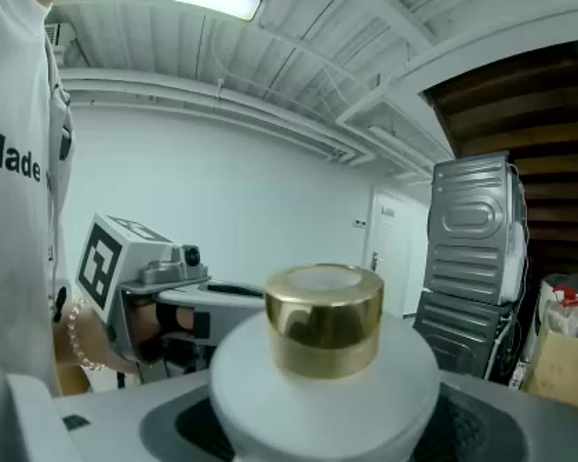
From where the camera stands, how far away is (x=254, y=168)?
7.254 ft

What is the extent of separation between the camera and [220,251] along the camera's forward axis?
2.051 meters

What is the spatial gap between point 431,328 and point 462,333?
0.681 feet

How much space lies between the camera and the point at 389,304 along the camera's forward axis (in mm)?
2954

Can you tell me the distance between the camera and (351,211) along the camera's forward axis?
2681 mm

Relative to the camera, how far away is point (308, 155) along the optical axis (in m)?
2.455

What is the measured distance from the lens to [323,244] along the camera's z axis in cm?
250.2

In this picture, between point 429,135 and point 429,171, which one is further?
point 429,171

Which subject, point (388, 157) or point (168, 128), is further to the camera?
point (388, 157)

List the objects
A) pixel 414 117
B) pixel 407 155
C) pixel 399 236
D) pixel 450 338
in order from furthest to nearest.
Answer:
pixel 399 236, pixel 407 155, pixel 414 117, pixel 450 338

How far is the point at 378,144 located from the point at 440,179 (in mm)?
1168

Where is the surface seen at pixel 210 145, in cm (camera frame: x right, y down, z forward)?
(-78.0, -84.7, 204.3)

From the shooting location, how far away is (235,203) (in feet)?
6.981

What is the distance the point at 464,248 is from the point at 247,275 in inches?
74.64

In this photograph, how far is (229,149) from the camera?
2115 mm

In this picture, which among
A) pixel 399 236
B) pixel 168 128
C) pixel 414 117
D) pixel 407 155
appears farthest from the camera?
pixel 399 236

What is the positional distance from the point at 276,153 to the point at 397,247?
226.9 centimetres

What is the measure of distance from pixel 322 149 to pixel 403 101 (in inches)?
41.73

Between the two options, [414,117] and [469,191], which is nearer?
[469,191]

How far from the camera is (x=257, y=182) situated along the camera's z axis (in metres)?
2.221

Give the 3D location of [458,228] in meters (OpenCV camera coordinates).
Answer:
(0.958, -0.052, 0.966)

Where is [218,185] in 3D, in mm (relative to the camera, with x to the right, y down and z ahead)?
(-687, -450, 2070)

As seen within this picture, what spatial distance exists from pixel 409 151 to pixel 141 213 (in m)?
2.780
